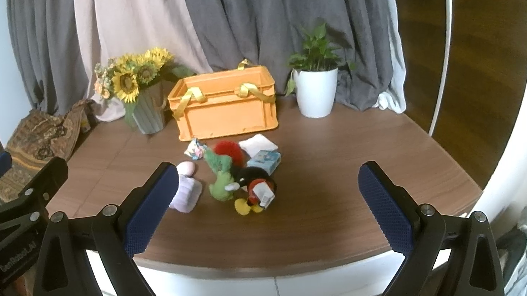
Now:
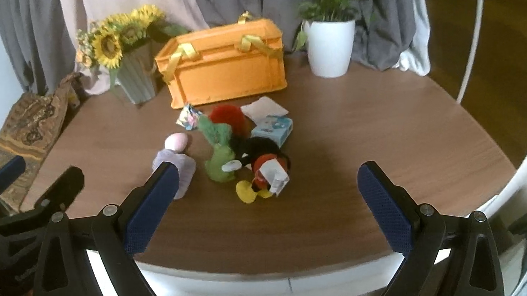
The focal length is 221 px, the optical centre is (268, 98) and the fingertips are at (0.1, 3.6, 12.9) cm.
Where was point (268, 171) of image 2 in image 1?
[259, 191]
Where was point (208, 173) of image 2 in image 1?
[212, 194]
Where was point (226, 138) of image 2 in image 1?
[227, 167]
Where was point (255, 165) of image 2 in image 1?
[249, 186]
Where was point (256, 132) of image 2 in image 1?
[251, 163]
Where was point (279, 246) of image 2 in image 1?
[267, 249]
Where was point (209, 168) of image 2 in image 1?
[212, 190]
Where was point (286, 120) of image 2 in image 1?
[275, 154]
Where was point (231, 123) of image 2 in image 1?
[231, 155]
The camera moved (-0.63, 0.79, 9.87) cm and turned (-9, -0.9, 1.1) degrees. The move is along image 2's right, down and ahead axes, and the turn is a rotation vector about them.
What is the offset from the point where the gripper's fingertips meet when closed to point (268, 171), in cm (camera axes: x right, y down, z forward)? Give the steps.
In image 1: (259, 191)
Lens distortion: too large to triangulate
Depth by eye: about 25.3 cm
Right of the camera: about 0.0 cm
Down from the camera: about 8.7 cm
Offset = (right, down, depth) - fingertips = (0.0, 8.7, 25.3) - (0.1, 3.6, 12.9) = (-0.1, 5.1, 12.4) cm
If I closed now, would that point be between the fingertips? no
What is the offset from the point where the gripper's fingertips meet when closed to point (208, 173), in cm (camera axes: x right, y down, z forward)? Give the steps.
In image 1: (212, 194)
Lens distortion: too large to triangulate
Depth by eye: about 32.7 cm
Right of the camera: about -9.5 cm
Down from the camera: about 12.0 cm
Offset = (right, down, depth) - fingertips = (-9.5, 12.0, 32.7) - (0.1, 3.6, 12.9) = (-9.6, 8.4, 19.8) cm
If I closed now, would that point be between the fingertips? no
